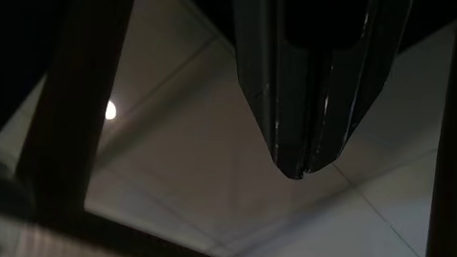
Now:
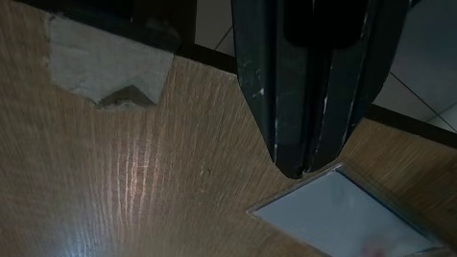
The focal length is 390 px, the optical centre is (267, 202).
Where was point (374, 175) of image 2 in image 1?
moved
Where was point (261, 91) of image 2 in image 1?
on the gripper
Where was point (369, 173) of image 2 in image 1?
moved
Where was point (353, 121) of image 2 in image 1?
on the gripper
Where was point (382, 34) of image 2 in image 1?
on the gripper
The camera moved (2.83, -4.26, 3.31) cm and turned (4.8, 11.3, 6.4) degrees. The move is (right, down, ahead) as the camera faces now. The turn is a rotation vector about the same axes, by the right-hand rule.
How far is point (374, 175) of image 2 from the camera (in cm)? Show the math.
In image 1: it moved, so can't triangulate
Estimated depth ≈ 20.3 cm
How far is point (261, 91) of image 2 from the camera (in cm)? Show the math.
In image 1: it moves with the camera, so can't triangulate
Estimated depth ≈ 7.5 cm
